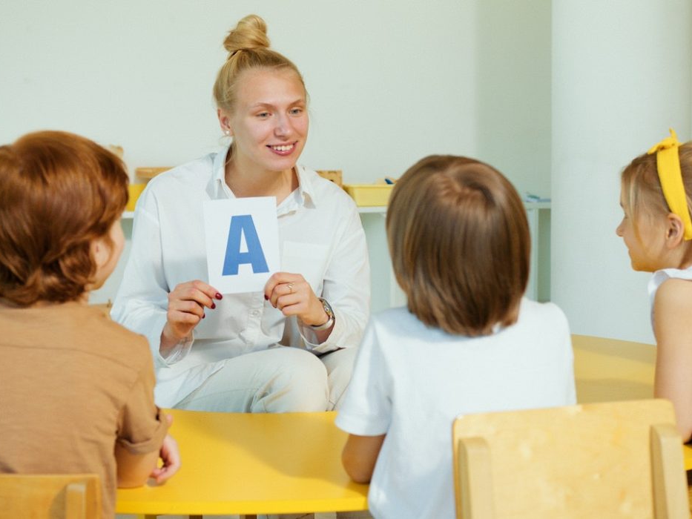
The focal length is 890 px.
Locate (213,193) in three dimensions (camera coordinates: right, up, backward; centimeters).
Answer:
(-36, 18, -241)

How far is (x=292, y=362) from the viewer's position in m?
2.03

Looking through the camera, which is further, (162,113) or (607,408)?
(162,113)

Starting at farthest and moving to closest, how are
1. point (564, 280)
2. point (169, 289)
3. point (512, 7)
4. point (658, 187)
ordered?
point (512, 7), point (564, 280), point (169, 289), point (658, 187)

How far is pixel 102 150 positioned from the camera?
4.52ft

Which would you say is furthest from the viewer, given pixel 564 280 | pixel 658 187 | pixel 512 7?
pixel 512 7

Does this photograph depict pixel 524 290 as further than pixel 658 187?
No

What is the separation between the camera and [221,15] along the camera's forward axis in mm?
4311

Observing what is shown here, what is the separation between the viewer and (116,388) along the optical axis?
1273mm

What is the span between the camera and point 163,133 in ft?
13.9

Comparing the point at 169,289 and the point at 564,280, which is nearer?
the point at 169,289

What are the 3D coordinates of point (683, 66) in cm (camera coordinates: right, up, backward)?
(133, 76, -351)

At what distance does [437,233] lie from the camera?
1319 millimetres

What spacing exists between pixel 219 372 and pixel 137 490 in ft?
2.49

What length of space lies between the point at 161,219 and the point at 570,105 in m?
1.97

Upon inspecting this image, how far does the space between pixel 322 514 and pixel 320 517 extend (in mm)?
45

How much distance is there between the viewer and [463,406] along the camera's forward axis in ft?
4.33

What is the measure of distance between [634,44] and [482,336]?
2.47m

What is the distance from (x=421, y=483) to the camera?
52.1 inches

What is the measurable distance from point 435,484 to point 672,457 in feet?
1.14

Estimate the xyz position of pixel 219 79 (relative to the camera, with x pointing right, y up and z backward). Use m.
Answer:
(-0.35, 0.50, -2.46)

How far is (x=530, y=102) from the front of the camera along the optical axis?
4.96 metres

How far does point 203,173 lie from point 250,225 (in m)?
0.52
